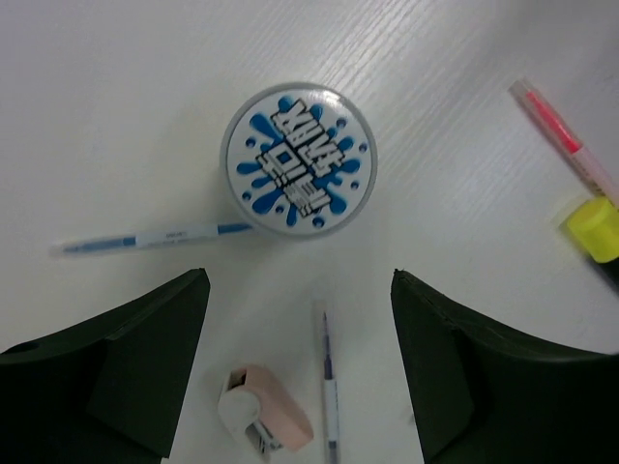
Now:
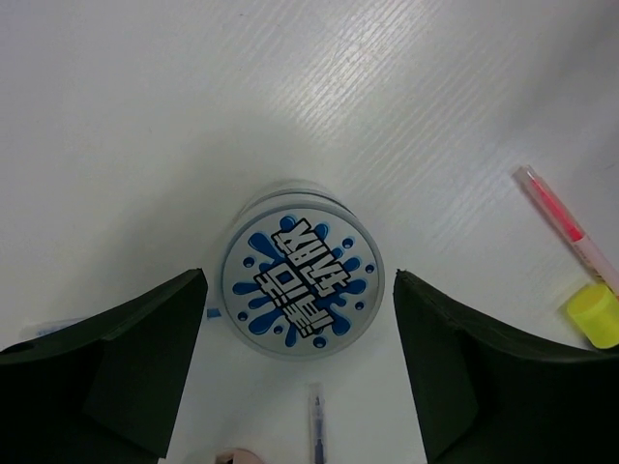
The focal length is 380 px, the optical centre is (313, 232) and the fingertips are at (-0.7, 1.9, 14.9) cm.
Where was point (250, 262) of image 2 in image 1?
[252, 142]
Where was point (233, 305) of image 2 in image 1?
[237, 186]
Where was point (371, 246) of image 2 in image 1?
[363, 126]
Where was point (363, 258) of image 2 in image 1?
[356, 138]
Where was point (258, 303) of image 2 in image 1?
[260, 183]
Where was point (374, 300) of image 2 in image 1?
[368, 180]
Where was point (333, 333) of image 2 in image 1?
[331, 212]
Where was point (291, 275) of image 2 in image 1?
[289, 156]
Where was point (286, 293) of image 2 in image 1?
[286, 173]
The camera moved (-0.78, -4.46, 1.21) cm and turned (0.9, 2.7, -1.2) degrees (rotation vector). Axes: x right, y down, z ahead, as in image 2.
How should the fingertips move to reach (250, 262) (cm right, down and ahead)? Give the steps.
Match in image 1: (252, 142)
Lens distortion: small
Corrected for the turn = (252, 142) rotated by (-0.9, -2.7, 1.2) degrees = (236, 146)
Parallax in y = 146 - 262 = -116 px
Pixels from centre = 146 - 232 = -86 px
Depth = (focal length * move down - pixels from centre * move ahead) / parallax = (380 * (-4.46) - (-86) * 1.21) / (-116) = (-1694.8 - (-104.06)) / (-116) = -1590.74 / (-116) = 13.7 cm
Right of the camera = (x - centre x) * depth / focal length = (250 - 313) * 13.7 / 380 = -2.3 cm
Down from the camera = (y - centre y) * depth / focal length = (262 - 232) * 13.7 / 380 = 1.1 cm
From the fingertips = (right, down, depth) - fingertips = (-2.3, 1.1, 13.7) - (-0.7, 1.9, 14.9) = (-1.6, -0.8, -1.2) cm
Between the fingers? maybe
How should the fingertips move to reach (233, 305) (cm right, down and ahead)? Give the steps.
Match in image 1: (237, 186)
Lens distortion: small
Corrected for the turn = (237, 186) rotated by (-0.9, -2.7, 1.2) degrees = (219, 190)
Parallax in y = 190 - 305 = -115 px
Pixels from centre = 190 - 232 = -42 px
Depth = (focal length * move down - pixels from centre * move ahead) / parallax = (380 * (-4.46) - (-42) * 1.21) / (-115) = (-1694.8 - (-50.82)) / (-115) = -1643.98 / (-115) = 14.3 cm
Right of the camera = (x - centre x) * depth / focal length = (233 - 313) * 14.3 / 380 = -3.0 cm
Down from the camera = (y - centre y) * depth / focal length = (305 - 232) * 14.3 / 380 = 2.7 cm
From the fingertips = (right, down, depth) - fingertips = (-3.0, 2.7, 14.3) - (-0.7, 1.9, 14.9) = (-2.3, 0.8, -0.6) cm
Between the fingers? maybe
